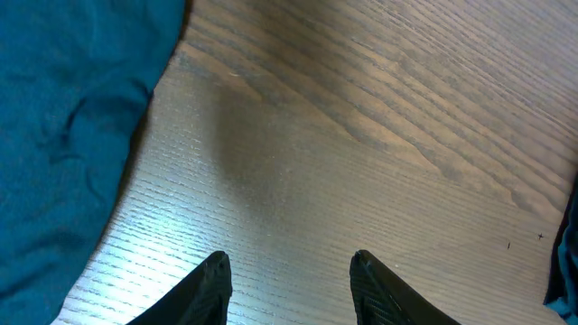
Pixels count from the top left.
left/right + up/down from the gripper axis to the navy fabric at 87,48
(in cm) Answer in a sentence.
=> The gripper should go 11.0 centimeters to the left and 5.9 centimeters up.
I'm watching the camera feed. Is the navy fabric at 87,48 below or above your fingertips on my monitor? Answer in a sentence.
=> In the photo, the navy fabric at 87,48 is above the fingertips.
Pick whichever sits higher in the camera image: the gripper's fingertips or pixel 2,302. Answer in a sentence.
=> In the camera image, the gripper's fingertips appear higher than pixel 2,302.
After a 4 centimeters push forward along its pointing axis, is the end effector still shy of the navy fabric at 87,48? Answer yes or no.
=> yes
